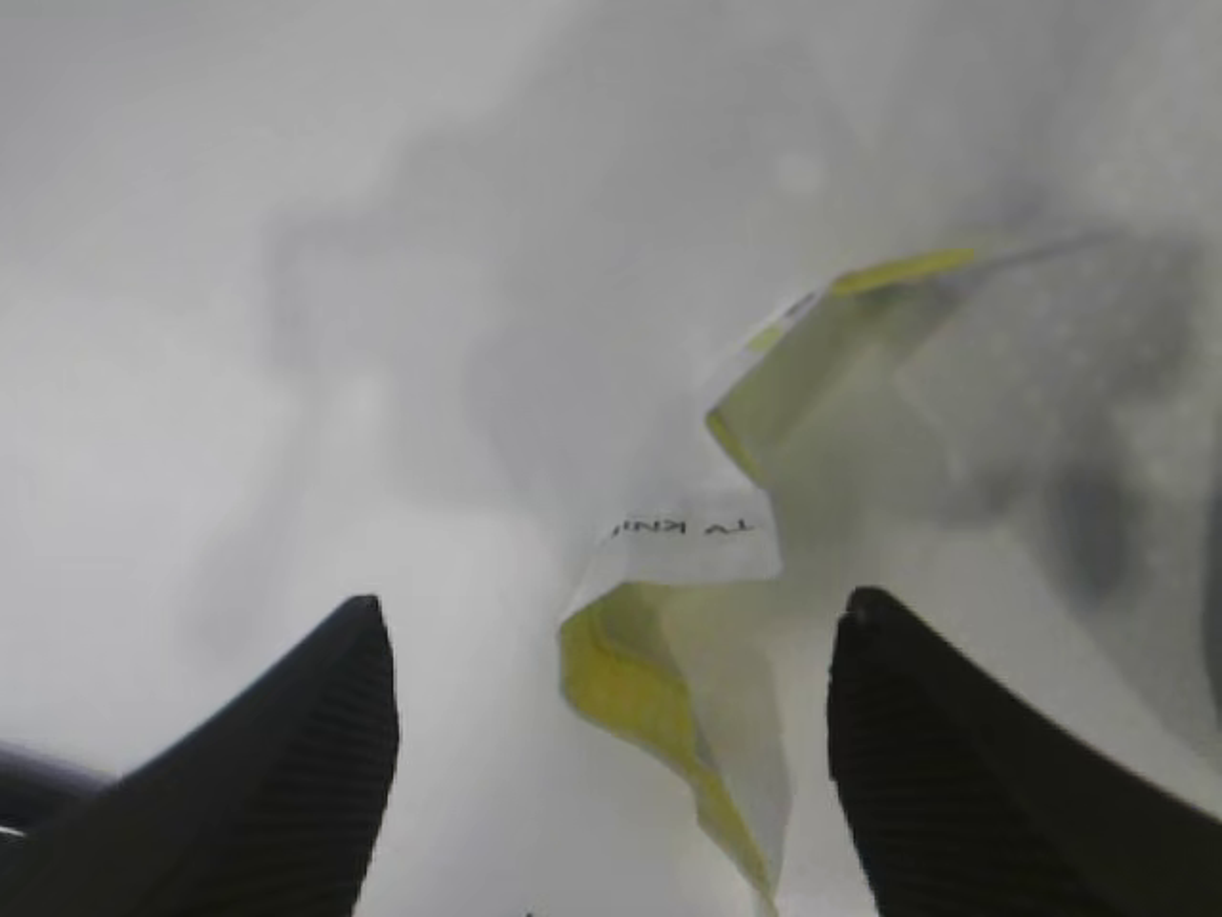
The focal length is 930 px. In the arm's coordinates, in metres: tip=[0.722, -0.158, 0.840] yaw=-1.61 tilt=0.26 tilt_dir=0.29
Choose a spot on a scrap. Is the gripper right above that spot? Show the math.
Scrap: pixel (699, 541)
Spot straight below the gripper: (621, 528)
Offset right in the picture ≈ 0.014 m
Offset up in the picture ≈ -0.003 m
Picture right, in the arm's axes = (cos(yaw), sin(yaw)) = (cos(-1.61), sin(-1.61)) = (-0.039, -0.999)
Picture up, in the arm's axes = (-sin(yaw), cos(yaw)) = (0.999, -0.039)
Move = offset right · picture right + offset up · picture up = 0.014 · (-0.039, -0.999) + (-0.003) · (0.999, -0.039) = (-0.004, -0.014) m
Goal = tip + move = (0.722, -0.158) + (-0.004, -0.014) = (0.718, -0.172) m
Distance to move = √((-0.004)² + (-0.014)²) = 0.015 m
Lined up (within 0.02 m)? 0.015 < 0.02, so yes
